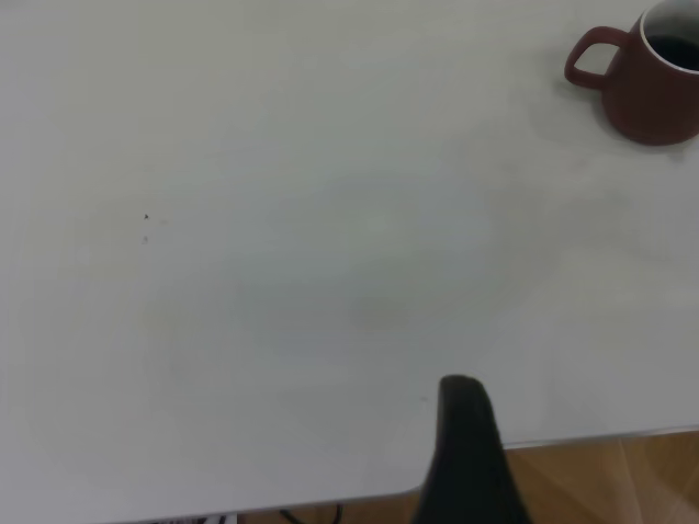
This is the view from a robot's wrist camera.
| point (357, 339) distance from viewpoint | 0.495m |
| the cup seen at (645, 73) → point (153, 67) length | 0.417m |
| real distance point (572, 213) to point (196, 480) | 0.346m |
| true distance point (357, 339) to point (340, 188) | 0.134m |
